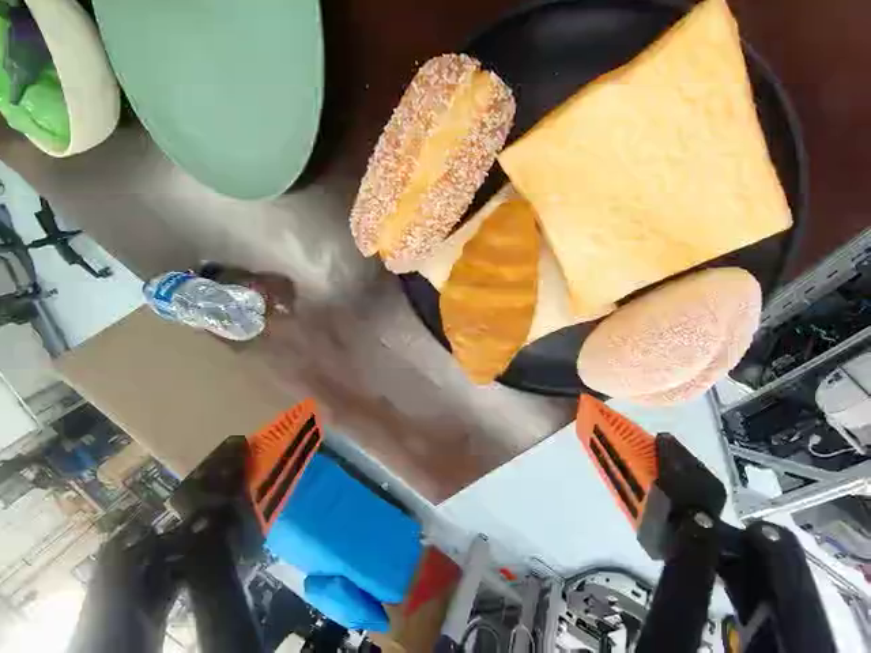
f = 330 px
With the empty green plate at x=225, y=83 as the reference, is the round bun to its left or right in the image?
Right.
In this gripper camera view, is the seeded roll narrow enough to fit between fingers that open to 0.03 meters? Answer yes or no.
No.
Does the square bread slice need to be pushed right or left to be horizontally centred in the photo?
Left.
